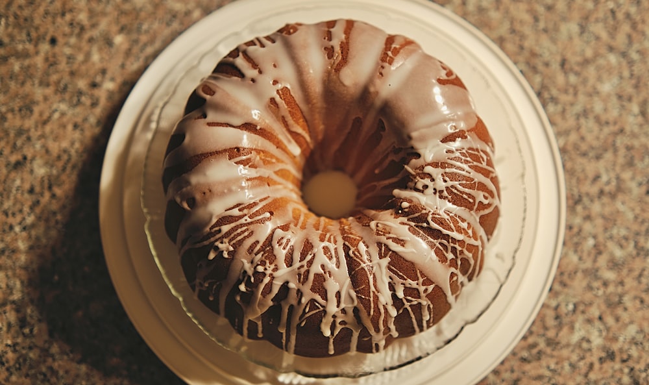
> Which is nearer to us in this shot, the surface at (234, 229) or the surface at (534, 124)? Reply in plain English.
The nearer one is the surface at (234, 229).
> What's the camera's distance to the bundt cake? Reply in plain English.
Around 58.4 centimeters.
> What's the camera's distance to the surface at (275, 267)? Reply in plain English.
52.9 centimeters or so.
> Estimate the camera's range to the surface at (441, 176). Reply in plain English.
Looks like 54.8 centimeters.
> What's the length of the vector from the bundt cake @ (305, 139) to the surface at (441, 176)? Reply in plain English.
roughly 11.0 centimeters
